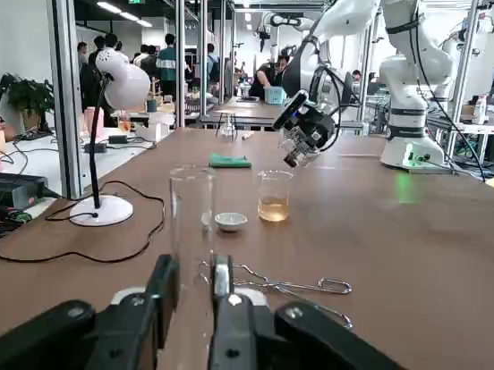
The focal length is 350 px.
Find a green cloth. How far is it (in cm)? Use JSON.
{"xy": [217, 160], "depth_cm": 124.4}
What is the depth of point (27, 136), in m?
1.736
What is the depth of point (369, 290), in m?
0.521
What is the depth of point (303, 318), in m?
0.099
